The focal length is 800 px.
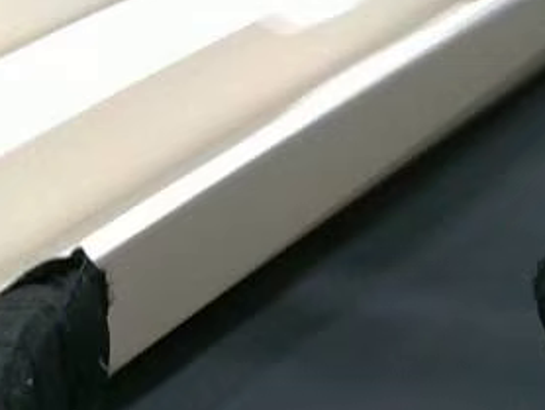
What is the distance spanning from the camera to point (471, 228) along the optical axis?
22.9cm

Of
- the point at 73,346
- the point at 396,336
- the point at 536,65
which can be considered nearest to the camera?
the point at 73,346

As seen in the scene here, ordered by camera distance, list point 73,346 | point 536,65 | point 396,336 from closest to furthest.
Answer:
point 73,346
point 396,336
point 536,65

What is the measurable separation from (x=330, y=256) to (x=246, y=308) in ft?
0.10

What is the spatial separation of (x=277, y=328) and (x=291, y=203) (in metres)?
0.03

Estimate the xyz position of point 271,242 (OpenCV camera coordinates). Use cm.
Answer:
(0.0, 1.0, 21.6)

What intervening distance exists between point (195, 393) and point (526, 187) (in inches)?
4.68

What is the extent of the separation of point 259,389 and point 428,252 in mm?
64

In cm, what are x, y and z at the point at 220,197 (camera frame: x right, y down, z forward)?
(-1.3, -0.2, 19.3)

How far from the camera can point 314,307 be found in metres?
0.21

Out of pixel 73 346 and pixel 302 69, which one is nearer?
pixel 73 346

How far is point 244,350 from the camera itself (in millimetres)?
202

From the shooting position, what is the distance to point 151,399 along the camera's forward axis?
0.634 feet

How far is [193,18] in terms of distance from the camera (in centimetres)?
31.4

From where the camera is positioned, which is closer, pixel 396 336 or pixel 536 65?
pixel 396 336

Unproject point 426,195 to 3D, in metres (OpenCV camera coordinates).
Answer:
(0.047, -0.003, 0.241)

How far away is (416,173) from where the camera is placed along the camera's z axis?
0.818 ft

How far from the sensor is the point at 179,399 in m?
0.19

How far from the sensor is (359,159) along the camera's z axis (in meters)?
0.23

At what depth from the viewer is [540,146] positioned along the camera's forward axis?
0.836 feet

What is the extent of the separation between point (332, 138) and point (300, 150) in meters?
0.01
